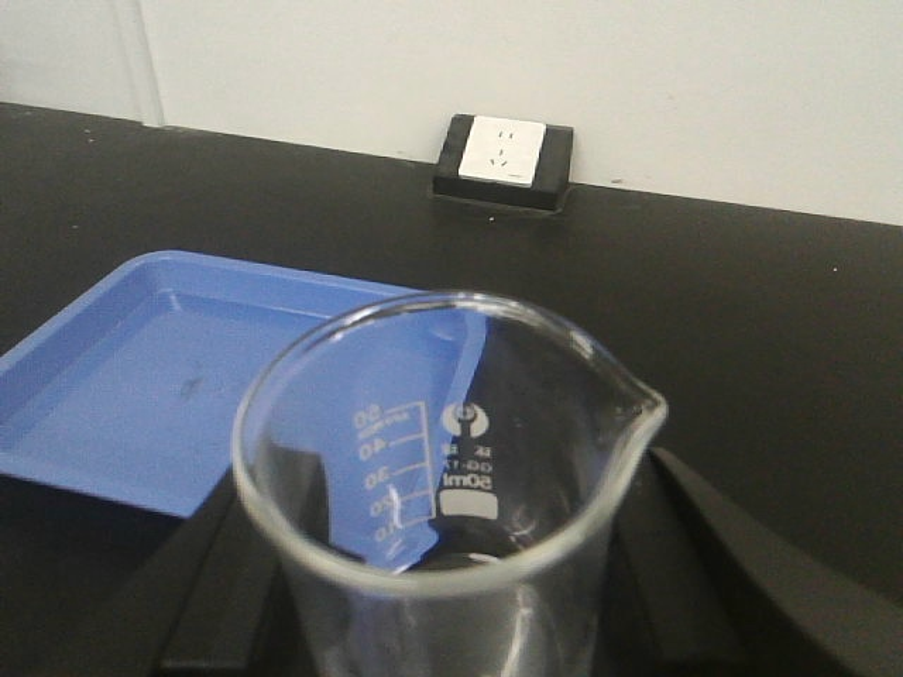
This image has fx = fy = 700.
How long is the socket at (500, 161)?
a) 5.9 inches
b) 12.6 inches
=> a
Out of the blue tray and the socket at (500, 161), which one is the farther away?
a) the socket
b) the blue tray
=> a
